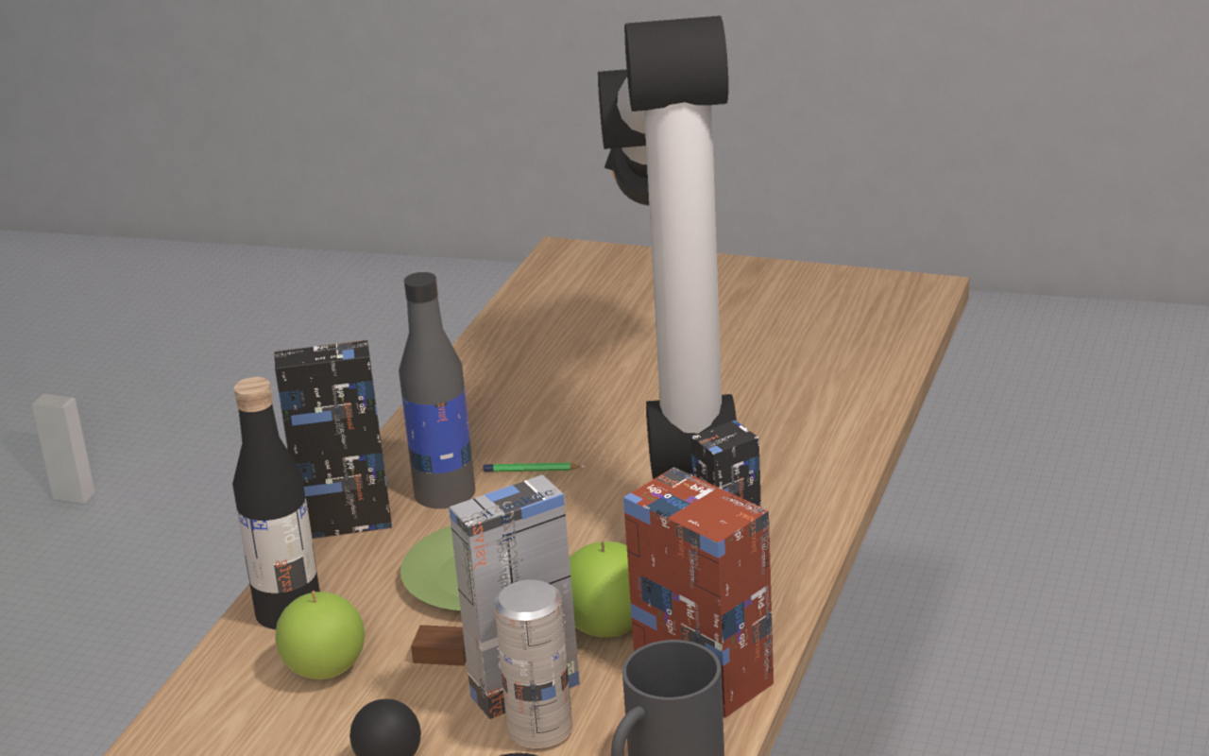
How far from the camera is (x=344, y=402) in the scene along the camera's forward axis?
193.1cm

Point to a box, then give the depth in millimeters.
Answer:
[334, 436], 1947 millimeters

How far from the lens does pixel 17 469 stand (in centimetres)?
391.9

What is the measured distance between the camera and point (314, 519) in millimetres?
1985

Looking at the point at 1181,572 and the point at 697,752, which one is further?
the point at 1181,572

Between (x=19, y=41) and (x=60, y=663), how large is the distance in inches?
69.69

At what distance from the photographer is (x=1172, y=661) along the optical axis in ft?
10.504

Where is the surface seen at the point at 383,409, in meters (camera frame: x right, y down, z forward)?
(-0.420, 0.060, 4.030)

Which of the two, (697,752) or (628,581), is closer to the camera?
(697,752)

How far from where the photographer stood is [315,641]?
176.1 cm

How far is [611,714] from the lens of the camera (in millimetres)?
1735

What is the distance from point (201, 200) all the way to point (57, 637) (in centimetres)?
149.8

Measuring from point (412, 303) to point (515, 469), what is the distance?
225 millimetres

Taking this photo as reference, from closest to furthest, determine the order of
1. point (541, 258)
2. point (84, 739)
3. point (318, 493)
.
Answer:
point (318, 493)
point (541, 258)
point (84, 739)

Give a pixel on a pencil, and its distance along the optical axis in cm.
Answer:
[531, 467], 207.4 cm

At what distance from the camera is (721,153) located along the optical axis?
4.307m

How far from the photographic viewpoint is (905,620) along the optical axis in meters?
3.335

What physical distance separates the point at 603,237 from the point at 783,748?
1649mm

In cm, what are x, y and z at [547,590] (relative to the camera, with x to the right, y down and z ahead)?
(-4.5, 16.7, 166.2)
